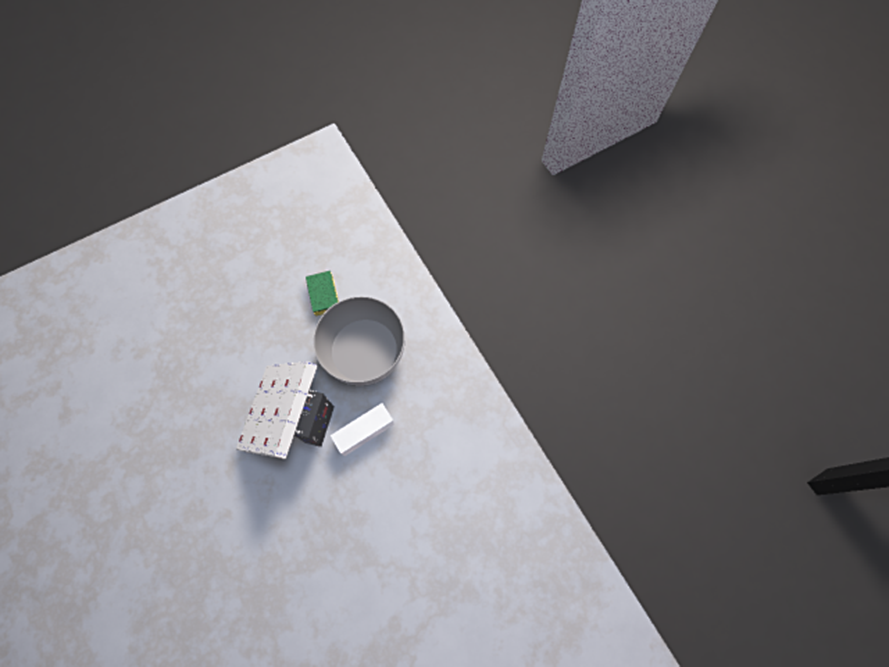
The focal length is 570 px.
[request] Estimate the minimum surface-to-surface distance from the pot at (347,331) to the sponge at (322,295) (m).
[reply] 0.027
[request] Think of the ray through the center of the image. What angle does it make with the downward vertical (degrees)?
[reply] 20
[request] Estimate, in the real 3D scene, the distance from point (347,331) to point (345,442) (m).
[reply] 0.244
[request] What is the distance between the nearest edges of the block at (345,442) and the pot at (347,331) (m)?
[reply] 0.044
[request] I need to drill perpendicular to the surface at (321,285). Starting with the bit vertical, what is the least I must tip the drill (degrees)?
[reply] 0
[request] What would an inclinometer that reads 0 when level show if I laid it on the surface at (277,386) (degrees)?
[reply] 46
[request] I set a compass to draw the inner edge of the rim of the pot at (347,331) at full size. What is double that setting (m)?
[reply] 0.176
